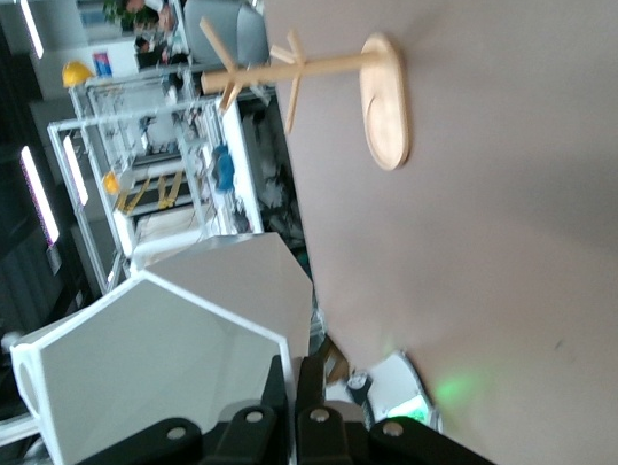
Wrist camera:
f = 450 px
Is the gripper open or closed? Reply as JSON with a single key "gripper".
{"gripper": "closed"}

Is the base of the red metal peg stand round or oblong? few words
Oblong, but the stand is light wood.

Depth estimate for the point at (450, 257), please. Report lengths in centimeters. Roughly is fine.
69 cm or so.

How far off is the point at (292, 335) from the point at (303, 129) (centimeters)? Roughly is fine.
They're about 117 cm apart.

How far into the scene is the spot located at (164, 366), counting from the camera (centimeters)? Roughly is fine.
Roughly 19 cm from the viewpoint.

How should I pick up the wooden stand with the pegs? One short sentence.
Grip the central post on a bare stretch between the base and the pegs, and keep the fingers clear of the pegs.

